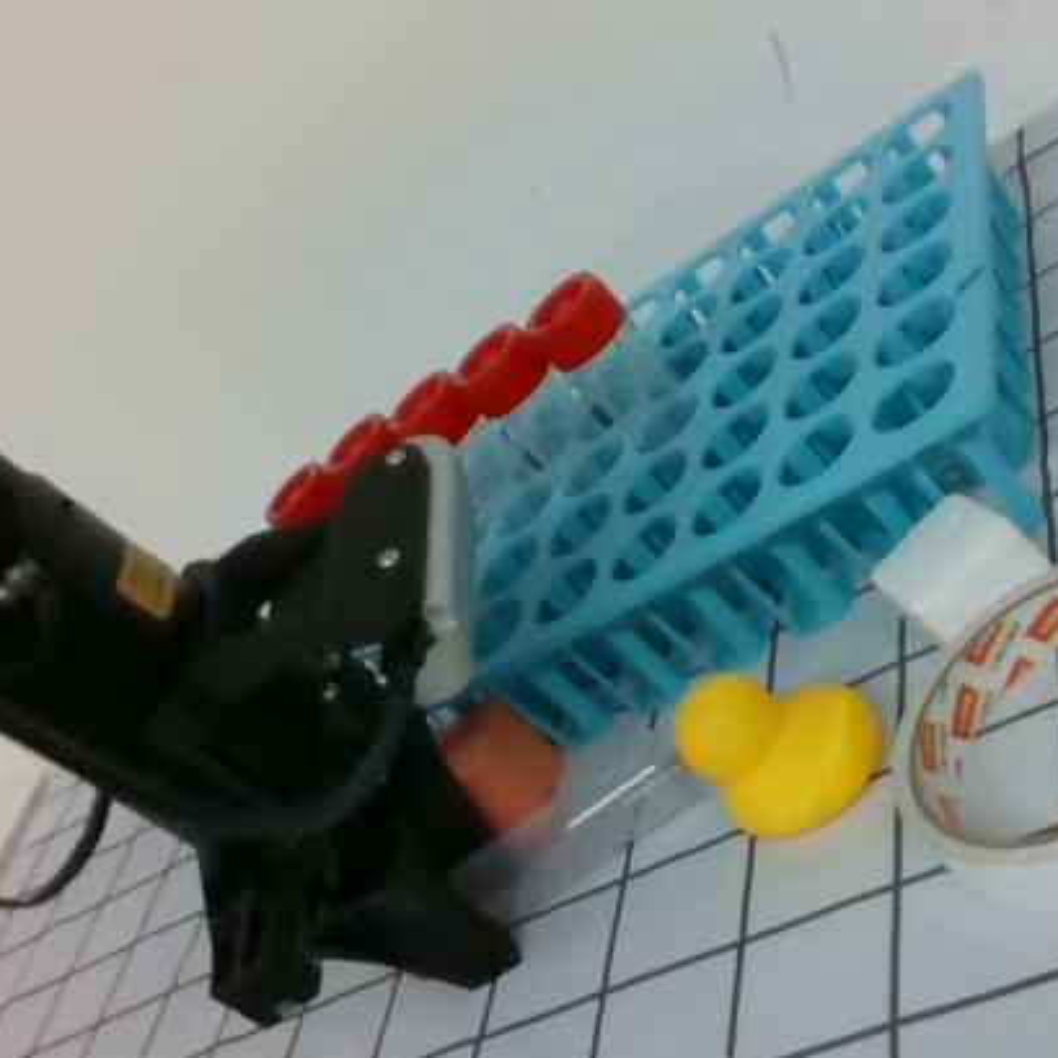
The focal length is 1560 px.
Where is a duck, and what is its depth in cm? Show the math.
Position in the image: (792, 756)
Opposite edges: (676, 747), (871, 768)
Apparent size = sqrt((871 - 676)**2 + (768 - 747)**2) = 196 px
True size ~ 4.7 cm
Depth = focal length * true size / apparent size = 1560 * 4.7 / 196 = 37.4 cm
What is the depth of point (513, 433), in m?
0.483
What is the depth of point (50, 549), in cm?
34.3
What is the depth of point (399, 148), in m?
0.603
